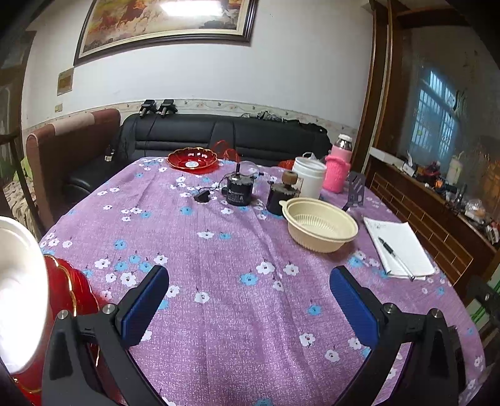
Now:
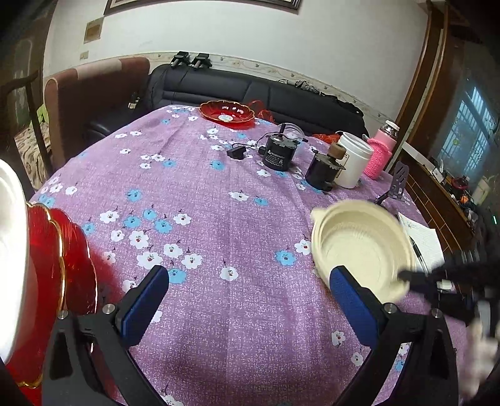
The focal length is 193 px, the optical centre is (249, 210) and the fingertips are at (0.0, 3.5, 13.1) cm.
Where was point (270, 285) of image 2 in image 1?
[237, 302]
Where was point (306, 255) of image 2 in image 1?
[267, 274]
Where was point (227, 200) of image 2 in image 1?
[196, 239]
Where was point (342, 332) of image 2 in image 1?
[311, 333]
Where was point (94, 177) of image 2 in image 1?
[85, 232]
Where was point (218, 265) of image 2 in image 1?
[193, 292]
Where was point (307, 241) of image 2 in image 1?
[267, 263]
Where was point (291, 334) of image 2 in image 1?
[260, 340]
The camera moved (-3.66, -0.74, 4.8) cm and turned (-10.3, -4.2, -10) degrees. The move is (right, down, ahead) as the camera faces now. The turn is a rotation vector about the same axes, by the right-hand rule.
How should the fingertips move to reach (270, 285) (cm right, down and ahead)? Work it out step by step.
In image 1: (237, 302)
Lens distortion: too large to triangulate
Estimated depth ≈ 19.1 cm
Right of the camera ≈ 2.2 cm
Down from the camera ≈ 7.8 cm
Offset = (right, down, depth) − fingertips = (2.2, 7.8, 19.1) − (0.0, 3.5, 13.1) = (2.2, 4.3, 6.0) cm
Between the fingers? no
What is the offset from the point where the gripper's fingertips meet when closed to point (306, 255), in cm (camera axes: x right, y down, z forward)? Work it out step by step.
In image 1: (267, 274)
Lens distortion: too large to triangulate
Estimated depth ≈ 22.0 cm
Right of the camera ≈ 6.9 cm
Down from the camera ≈ 5.5 cm
Offset = (right, down, depth) − fingertips = (6.9, 5.5, 22.0) − (0.0, 3.5, 13.1) = (6.9, 2.0, 8.9) cm
Between the fingers? no
